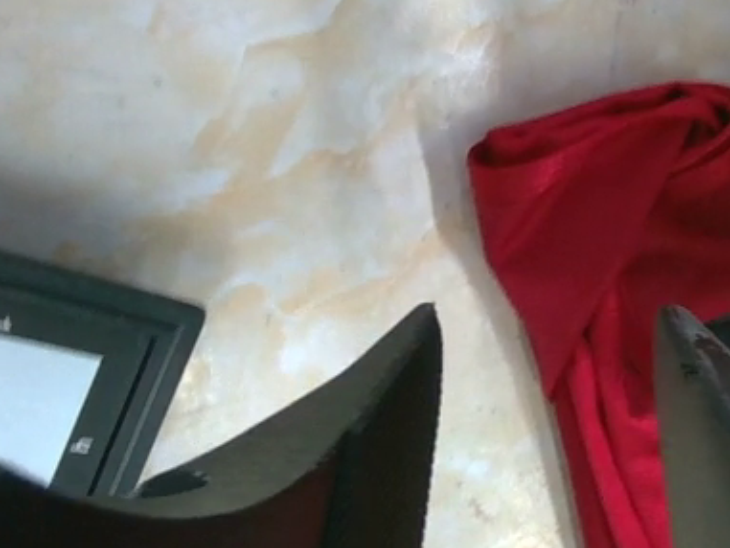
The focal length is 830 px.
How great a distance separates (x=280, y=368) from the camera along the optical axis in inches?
8.26

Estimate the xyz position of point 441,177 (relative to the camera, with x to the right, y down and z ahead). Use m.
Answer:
(0.019, -0.024, 0.205)

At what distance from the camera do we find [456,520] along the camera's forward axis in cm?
23.9

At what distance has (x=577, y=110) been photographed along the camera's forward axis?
20.4 centimetres

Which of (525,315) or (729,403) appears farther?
(525,315)

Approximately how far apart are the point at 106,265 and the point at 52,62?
4.3 cm

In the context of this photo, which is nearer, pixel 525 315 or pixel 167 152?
pixel 167 152

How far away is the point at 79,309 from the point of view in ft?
0.561

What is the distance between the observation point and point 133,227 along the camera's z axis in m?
0.190

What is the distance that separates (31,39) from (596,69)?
0.418 ft

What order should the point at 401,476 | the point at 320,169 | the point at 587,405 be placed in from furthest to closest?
1. the point at 587,405
2. the point at 320,169
3. the point at 401,476

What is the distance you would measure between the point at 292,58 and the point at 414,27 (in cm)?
2.9

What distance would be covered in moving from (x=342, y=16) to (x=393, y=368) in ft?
0.334

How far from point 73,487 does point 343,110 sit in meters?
0.095

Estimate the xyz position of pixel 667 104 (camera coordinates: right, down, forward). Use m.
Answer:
(0.078, -0.044, 0.203)

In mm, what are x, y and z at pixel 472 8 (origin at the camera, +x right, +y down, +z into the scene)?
(25, -63, 193)

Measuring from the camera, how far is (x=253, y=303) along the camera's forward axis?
203 mm

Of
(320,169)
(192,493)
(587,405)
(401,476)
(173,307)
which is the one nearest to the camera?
(192,493)

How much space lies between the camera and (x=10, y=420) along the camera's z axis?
0.175 meters

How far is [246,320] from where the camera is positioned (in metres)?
0.203

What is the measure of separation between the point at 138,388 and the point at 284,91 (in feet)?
0.225

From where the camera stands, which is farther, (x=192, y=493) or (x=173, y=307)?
(x=173, y=307)

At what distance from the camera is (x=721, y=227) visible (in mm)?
216
